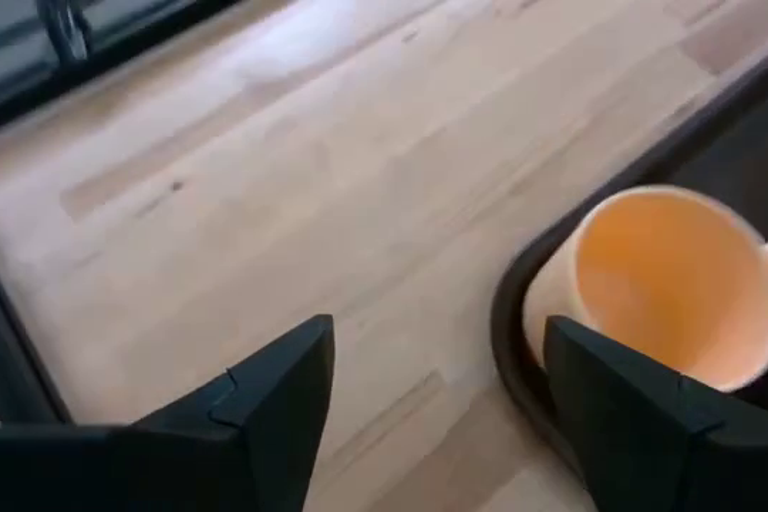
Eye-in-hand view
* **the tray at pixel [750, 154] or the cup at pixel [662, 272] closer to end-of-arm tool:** the cup
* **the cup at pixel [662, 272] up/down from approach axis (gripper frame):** 0.031 m down
